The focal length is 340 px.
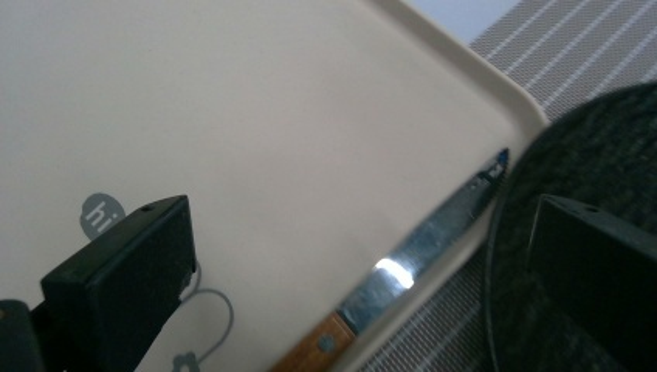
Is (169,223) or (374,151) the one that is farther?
(374,151)

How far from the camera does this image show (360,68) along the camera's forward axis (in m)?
0.177

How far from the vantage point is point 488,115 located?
16.5cm

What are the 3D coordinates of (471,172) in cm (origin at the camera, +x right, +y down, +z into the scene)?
(6.7, -0.6, 15.6)

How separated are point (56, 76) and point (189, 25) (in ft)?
0.244

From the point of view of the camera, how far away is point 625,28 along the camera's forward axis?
187mm

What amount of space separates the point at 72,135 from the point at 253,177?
0.309 feet

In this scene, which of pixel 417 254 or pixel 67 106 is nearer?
pixel 417 254

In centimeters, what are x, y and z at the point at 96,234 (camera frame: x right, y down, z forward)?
(-10.2, 2.2, 14.7)

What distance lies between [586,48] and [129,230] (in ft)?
0.756

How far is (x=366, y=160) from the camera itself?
0.160 m

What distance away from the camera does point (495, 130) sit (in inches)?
6.41

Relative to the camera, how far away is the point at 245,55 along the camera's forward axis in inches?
7.12

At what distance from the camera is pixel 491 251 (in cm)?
12.2

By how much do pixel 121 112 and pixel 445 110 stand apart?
163 millimetres

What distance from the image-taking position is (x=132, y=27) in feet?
0.616

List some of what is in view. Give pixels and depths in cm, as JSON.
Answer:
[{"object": "blade", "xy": [422, 242], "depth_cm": 14.5}]

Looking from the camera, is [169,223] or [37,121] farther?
[37,121]
